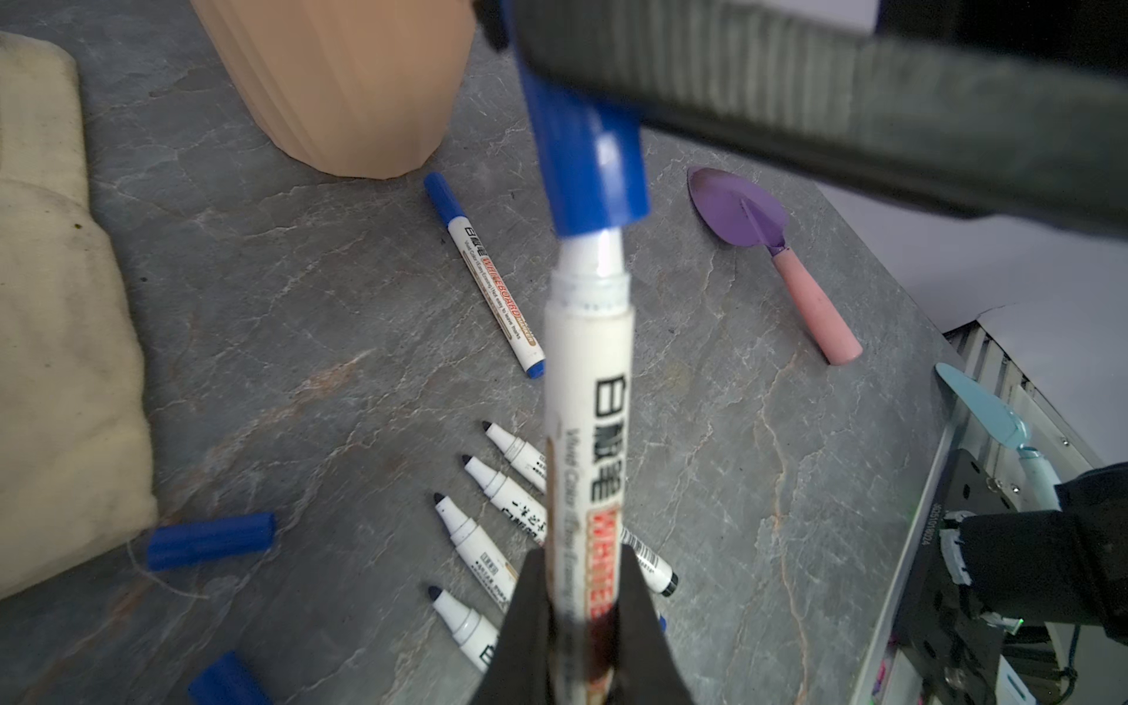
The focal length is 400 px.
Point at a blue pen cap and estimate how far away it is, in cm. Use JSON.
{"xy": [444, 201], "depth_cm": 24.3}
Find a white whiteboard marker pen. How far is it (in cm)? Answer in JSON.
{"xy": [476, 547], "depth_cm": 17.4}
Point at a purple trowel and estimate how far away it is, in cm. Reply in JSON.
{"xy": [746, 216], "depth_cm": 34.0}
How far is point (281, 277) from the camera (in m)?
0.201
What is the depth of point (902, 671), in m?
0.247
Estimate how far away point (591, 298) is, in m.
0.053
